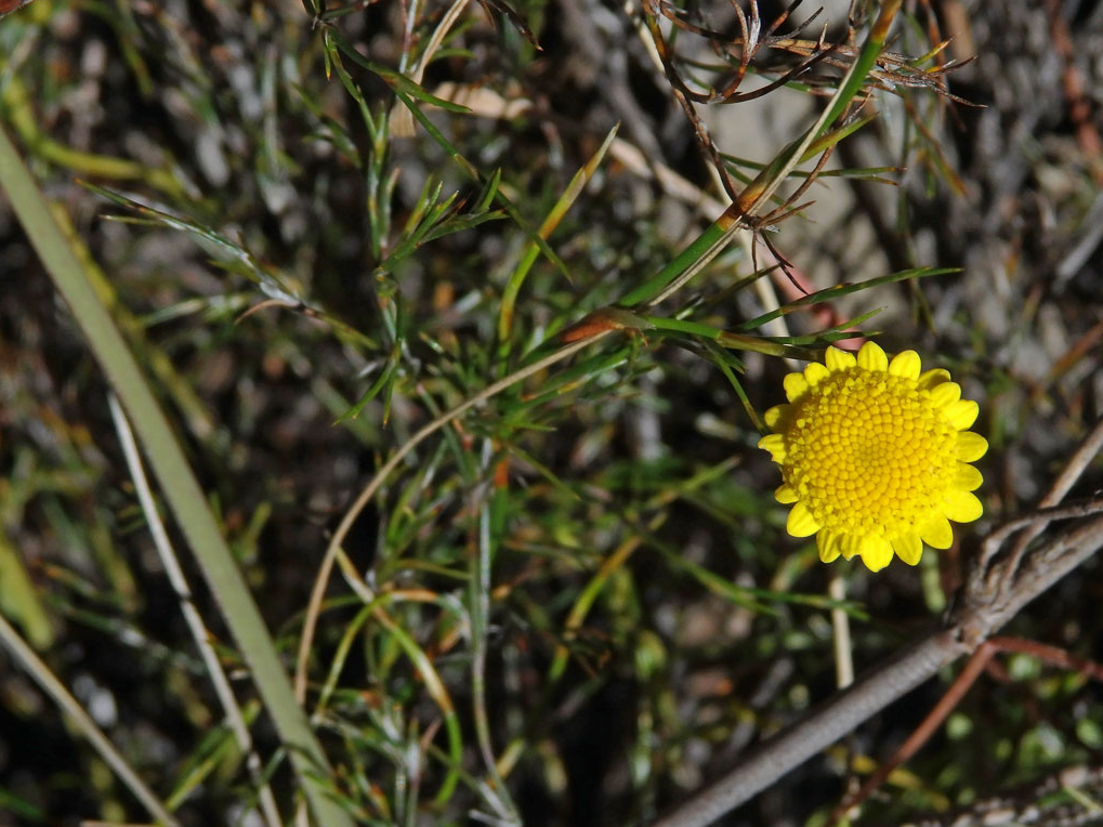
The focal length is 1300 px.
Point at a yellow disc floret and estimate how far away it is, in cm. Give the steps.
Pixel: (874, 456)
Opposite edges: (806, 365), (944, 547)
Size in the image = √((944 − 806)² + (547 − 365)²) = 228 px
Physical size ≈ 1.4 cm
Distance from the camera = focal length × physical size ÷ size in the image = 1300 × 1.4 ÷ 228 = 8.0 cm
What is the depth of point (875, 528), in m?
0.083
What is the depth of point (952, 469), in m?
0.083
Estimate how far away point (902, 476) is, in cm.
8.1
